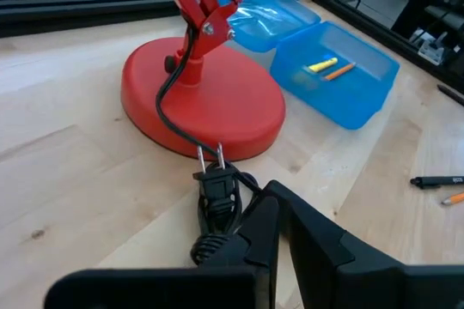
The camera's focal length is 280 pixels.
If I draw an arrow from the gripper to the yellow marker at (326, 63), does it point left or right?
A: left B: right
B
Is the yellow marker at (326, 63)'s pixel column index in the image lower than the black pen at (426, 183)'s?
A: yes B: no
A
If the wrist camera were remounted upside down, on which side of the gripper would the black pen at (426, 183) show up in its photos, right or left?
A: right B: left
B
